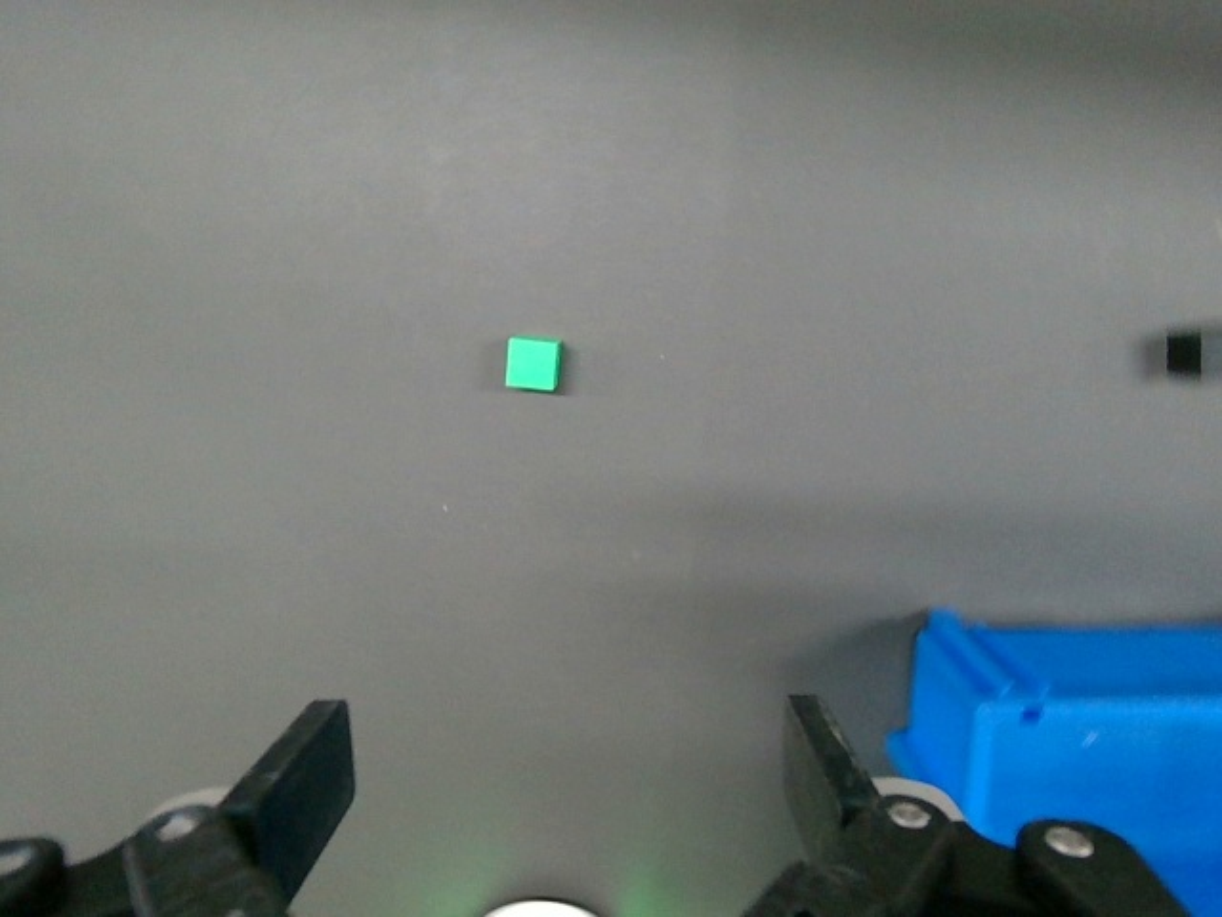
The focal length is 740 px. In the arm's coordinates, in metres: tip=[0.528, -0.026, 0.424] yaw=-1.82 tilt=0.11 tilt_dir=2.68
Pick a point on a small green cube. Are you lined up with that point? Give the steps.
Small green cube: at (531, 362)
Going straight down, the gripper lands at: (616, 438)
Offset right in the image ≈ -0.061 m
Offset up in the image ≈ 0.063 m
Image right, in the arm's axes = (cos(yaw), sin(yaw)) = (cos(-1.82), sin(-1.82)) = (-0.247, -0.969)
Image up, in the arm's axes = (-sin(yaw), cos(yaw)) = (0.969, -0.247)
Move = offset right · image right + offset up · image up = -0.061 · (-0.247, -0.969) + 0.063 · (0.969, -0.247) = (0.076, 0.044) m
Goal = tip + move = (0.528, -0.026) + (0.076, 0.044) = (0.604, 0.018) m
Length of the move = √(0.076² + 0.044²) = 0.088 m
Lined up (within 0.02 m)? 0.088 ≥ 0.02, so no
